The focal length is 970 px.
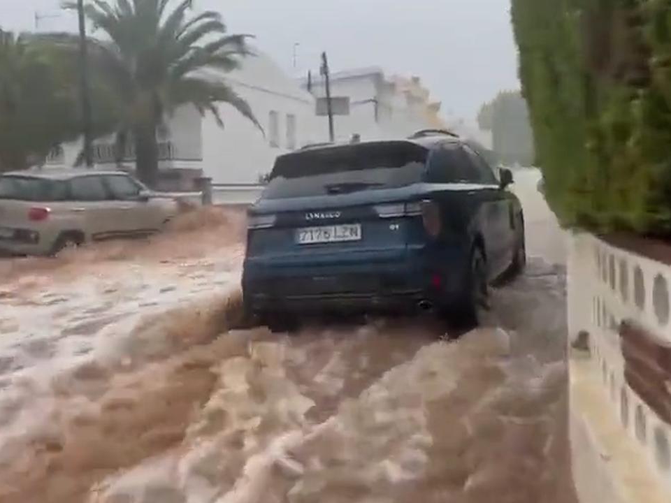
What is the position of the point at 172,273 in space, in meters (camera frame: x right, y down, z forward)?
(-2.04, 0.28, 12.10)

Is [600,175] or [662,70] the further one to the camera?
[600,175]

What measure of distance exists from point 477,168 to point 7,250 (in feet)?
26.6

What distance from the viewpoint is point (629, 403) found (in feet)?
9.12

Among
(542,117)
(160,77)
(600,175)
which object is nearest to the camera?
(600,175)

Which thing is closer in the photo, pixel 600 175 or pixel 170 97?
pixel 600 175

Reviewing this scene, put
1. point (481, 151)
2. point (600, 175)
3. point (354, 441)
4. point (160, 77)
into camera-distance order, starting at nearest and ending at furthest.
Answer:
point (600, 175), point (354, 441), point (481, 151), point (160, 77)

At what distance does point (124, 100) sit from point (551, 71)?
65.9 ft

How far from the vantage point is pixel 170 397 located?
5.96m

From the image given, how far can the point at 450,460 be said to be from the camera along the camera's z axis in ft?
15.0

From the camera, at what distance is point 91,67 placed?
74.5ft

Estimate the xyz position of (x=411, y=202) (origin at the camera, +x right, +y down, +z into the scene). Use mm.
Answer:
(514, -330, 6593)

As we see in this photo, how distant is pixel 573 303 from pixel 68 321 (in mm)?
5615

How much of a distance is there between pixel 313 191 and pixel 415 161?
77cm

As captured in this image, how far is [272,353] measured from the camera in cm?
680

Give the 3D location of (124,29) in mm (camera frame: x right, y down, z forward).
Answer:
(-4944, -5206, 22632)

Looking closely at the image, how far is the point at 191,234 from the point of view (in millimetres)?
16085

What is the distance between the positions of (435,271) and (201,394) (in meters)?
1.76

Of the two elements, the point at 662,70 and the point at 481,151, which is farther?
the point at 481,151

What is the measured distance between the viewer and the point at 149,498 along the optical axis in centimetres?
440

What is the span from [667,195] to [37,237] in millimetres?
12163

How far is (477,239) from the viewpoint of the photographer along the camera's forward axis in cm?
727

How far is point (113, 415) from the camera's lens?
224 inches
